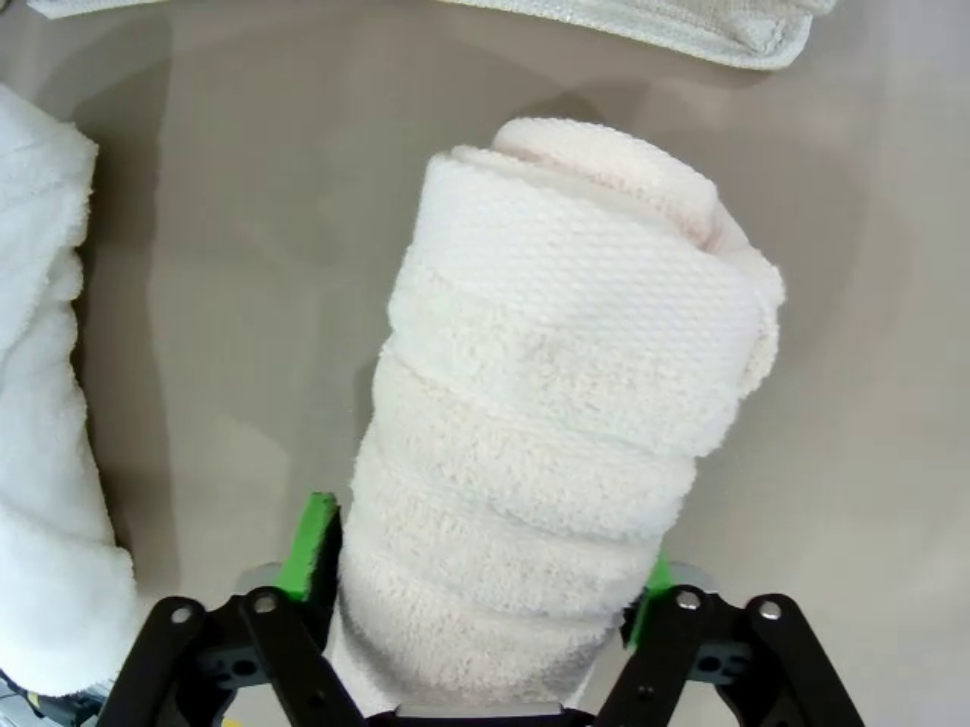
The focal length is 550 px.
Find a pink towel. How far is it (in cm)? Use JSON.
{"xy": [563, 409], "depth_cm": 8.4}
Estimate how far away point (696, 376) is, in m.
0.084
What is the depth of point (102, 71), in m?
0.139
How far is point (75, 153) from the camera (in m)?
0.120
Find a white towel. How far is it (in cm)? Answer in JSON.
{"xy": [46, 455], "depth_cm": 13.2}
